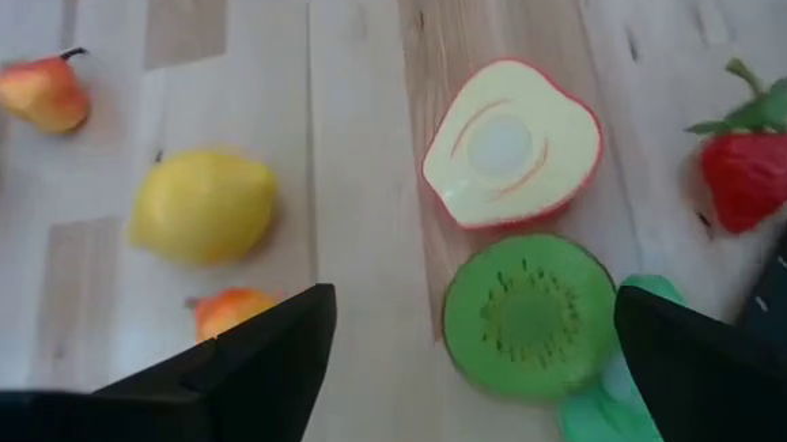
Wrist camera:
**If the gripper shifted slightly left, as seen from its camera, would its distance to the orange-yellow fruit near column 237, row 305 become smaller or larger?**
Smaller.

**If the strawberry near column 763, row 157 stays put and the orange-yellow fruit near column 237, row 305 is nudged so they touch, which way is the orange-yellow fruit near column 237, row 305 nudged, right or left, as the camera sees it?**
Right.

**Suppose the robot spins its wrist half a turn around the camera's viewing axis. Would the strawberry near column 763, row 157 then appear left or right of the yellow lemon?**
Left.

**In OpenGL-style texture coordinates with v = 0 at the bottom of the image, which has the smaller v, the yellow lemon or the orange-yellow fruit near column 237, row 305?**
The orange-yellow fruit.

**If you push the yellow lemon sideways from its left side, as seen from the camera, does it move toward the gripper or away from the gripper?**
Toward the gripper.

